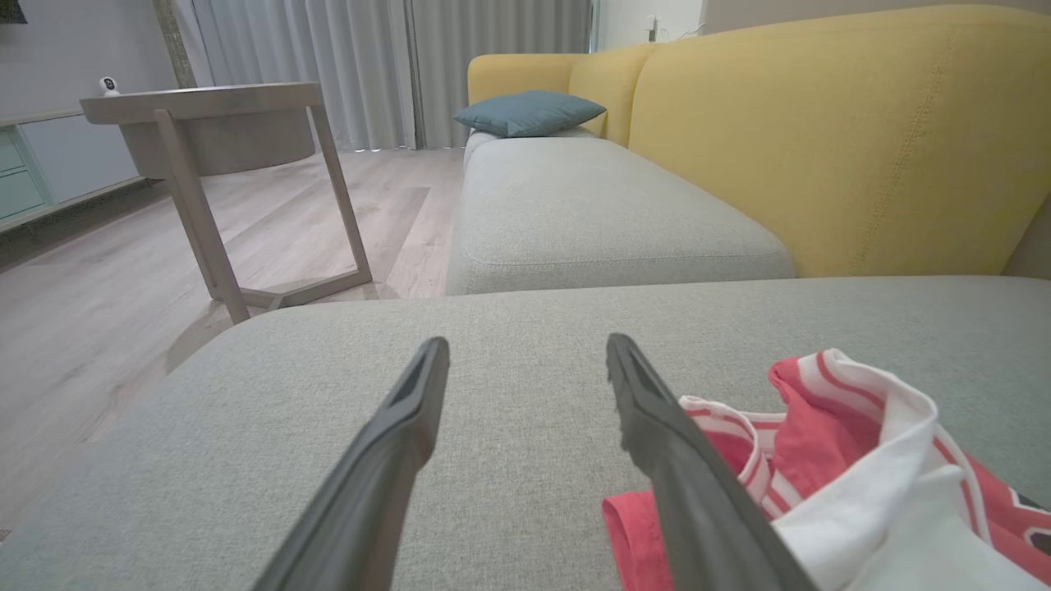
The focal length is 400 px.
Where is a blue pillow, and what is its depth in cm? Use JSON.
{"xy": [529, 113], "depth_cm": 155.0}
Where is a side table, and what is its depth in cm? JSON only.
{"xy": [205, 123], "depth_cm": 72.8}
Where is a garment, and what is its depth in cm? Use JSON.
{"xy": [855, 477], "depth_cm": 12.2}
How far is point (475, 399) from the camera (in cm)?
28.0
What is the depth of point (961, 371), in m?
0.287
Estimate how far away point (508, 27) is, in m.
3.114
